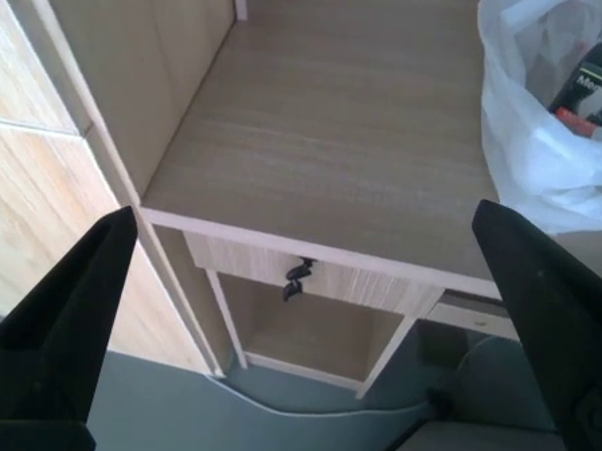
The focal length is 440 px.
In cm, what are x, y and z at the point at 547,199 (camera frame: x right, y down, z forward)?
(19.8, -2.1, 37.4)

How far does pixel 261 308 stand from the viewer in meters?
0.911

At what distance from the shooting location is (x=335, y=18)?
55.4cm

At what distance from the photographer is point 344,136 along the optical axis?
458 mm

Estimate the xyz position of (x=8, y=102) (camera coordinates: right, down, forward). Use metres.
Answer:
(-0.203, -0.086, 0.291)

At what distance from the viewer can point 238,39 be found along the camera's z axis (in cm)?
53.4

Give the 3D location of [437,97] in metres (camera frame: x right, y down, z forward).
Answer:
(0.144, -0.137, 0.488)

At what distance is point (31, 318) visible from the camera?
8.3 centimetres

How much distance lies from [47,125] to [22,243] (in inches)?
10.90

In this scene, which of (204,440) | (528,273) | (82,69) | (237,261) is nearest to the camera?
(528,273)

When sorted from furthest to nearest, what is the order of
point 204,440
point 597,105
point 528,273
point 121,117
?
point 204,440 > point 597,105 > point 121,117 > point 528,273

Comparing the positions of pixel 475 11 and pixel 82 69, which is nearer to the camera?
pixel 82 69

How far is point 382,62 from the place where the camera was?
515 millimetres

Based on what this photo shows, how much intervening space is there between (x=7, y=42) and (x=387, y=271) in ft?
1.086

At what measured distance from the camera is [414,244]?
400mm

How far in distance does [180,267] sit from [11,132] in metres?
0.260

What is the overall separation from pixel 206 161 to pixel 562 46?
15.85 inches

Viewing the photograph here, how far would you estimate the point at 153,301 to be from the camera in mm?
580

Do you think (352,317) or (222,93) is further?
(352,317)

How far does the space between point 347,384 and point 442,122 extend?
60.4 centimetres

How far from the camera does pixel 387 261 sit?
15.50 inches

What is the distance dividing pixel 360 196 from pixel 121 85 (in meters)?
0.229

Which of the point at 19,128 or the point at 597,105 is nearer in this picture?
the point at 19,128
